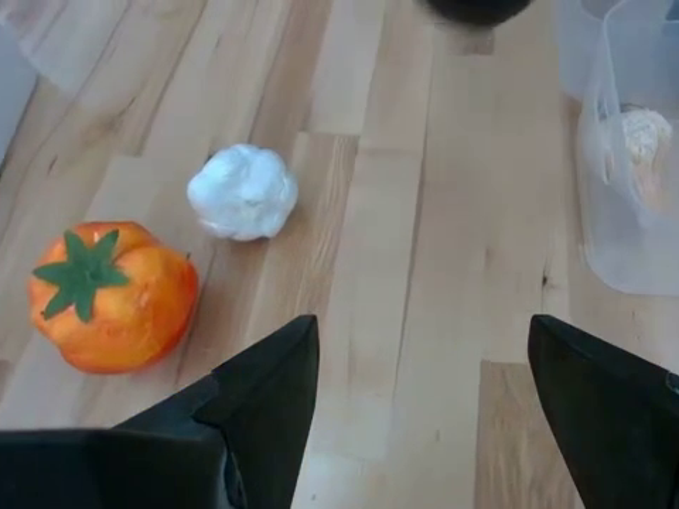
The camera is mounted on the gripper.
Q: To withdraw sideways from the garlic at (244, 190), should the gripper move to the left or to the right?
A. left B. right
A: B
Q: The fruit at (112, 282) is fixed in place; which horizontal direction should the garlic be shifted to reach it?
A. right B. left
A: B
Q: Say whether the garlic appears up or down from the fruit at (112, 282) in the image.
A. up B. down
A: A
